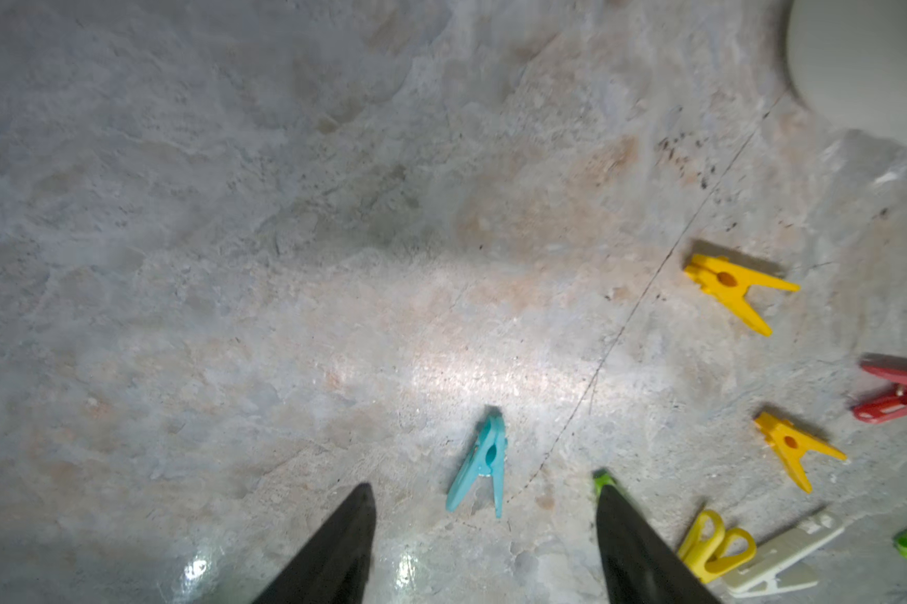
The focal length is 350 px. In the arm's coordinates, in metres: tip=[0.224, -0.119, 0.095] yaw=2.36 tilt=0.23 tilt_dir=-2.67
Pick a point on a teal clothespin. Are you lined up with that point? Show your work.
Teal clothespin: at (486, 460)
Spot straight below the gripper: (472, 357)
Error right in the image ≈ 0.007 m
Error up in the image ≈ -0.052 m
Image right, in the arm's axes = (cos(yaw), sin(yaw)) = (cos(2.36), sin(2.36)) = (-0.710, 0.704)
Image up, in the arm's axes = (-sin(yaw), cos(yaw)) = (-0.704, -0.710)
Move = error right × image right + error up × image up = 0.007 × (-0.710, 0.704) + (-0.052) × (-0.704, -0.710) = (0.032, 0.042) m
New position = tip + move = (0.224, -0.119) + (0.032, 0.042) = (0.256, -0.077) m
Distance to move = √(0.032² + 0.042²) = 0.053 m
Lined up (within 0.02 m)? 0.053 ≥ 0.02, so no
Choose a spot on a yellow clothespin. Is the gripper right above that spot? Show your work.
Yellow clothespin: at (725, 280)
Spot straight below the gripper: (472, 357)
Error right in the image ≈ 0.126 m
Error up in the image ≈ 0.038 m
Image right, in the arm's axes = (cos(yaw), sin(yaw)) = (cos(2.36), sin(2.36)) = (-0.710, 0.704)
Image up, in the arm's axes = (-sin(yaw), cos(yaw)) = (-0.704, -0.710)
Move = error right × image right + error up × image up = 0.126 × (-0.710, 0.704) + 0.038 × (-0.704, -0.710) = (-0.116, 0.062) m
New position = tip + move = (0.224, -0.119) + (-0.116, 0.062) = (0.108, -0.057) m
Distance to move = √((-0.116)² + 0.062²) = 0.132 m
Lined up (within 0.02 m)? 0.132 ≥ 0.02, so no
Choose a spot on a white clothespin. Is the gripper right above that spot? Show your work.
White clothespin: at (773, 572)
Spot straight below the gripper: (472, 357)
Error right in the image ≈ 0.185 m
Error up in the image ≈ -0.135 m
Image right, in the arm's axes = (cos(yaw), sin(yaw)) = (cos(2.36), sin(2.36)) = (-0.710, 0.704)
Image up, in the arm's axes = (-sin(yaw), cos(yaw)) = (-0.704, -0.710)
Move = error right × image right + error up × image up = 0.185 × (-0.710, 0.704) + (-0.135) × (-0.704, -0.710) = (-0.036, 0.226) m
New position = tip + move = (0.224, -0.119) + (-0.036, 0.226) = (0.188, 0.107) m
Distance to move = √((-0.036)² + 0.226²) = 0.229 m
Lined up (within 0.02 m)? 0.229 ≥ 0.02, so no
